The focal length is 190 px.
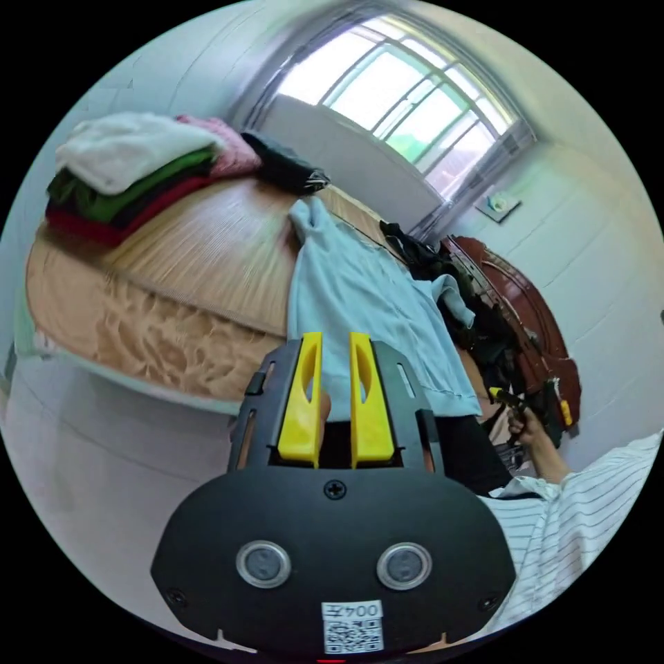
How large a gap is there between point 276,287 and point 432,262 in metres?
0.964

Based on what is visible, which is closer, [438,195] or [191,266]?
[191,266]

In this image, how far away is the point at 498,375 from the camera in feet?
2.248

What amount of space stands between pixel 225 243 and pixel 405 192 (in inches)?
95.72

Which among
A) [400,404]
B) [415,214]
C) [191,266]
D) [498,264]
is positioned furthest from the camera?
[415,214]

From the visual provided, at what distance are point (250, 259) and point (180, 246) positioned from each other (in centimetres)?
13.2

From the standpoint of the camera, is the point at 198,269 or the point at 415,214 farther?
the point at 415,214

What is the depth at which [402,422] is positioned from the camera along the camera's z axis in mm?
69

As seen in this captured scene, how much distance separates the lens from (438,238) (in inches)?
85.33

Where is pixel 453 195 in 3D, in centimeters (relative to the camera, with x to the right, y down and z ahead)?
(147.0, -179.8, 176.6)

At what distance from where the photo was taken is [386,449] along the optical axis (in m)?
0.061

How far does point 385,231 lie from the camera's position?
1.146 meters

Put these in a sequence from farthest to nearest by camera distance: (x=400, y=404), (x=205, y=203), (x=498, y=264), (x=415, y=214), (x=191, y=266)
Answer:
1. (x=415, y=214)
2. (x=498, y=264)
3. (x=205, y=203)
4. (x=191, y=266)
5. (x=400, y=404)

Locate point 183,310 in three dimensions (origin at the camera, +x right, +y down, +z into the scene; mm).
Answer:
(-198, -37, 204)

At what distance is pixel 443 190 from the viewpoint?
1.842 meters

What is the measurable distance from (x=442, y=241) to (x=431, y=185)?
74.3cm

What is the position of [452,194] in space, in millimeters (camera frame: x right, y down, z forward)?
(1469, -1827, 1789)

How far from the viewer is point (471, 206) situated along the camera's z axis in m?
1.771

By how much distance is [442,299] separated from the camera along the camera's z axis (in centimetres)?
77.7

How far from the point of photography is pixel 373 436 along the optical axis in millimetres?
65

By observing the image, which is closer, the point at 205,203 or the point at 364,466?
the point at 364,466

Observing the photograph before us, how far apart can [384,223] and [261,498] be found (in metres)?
1.485

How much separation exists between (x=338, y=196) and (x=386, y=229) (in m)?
0.391
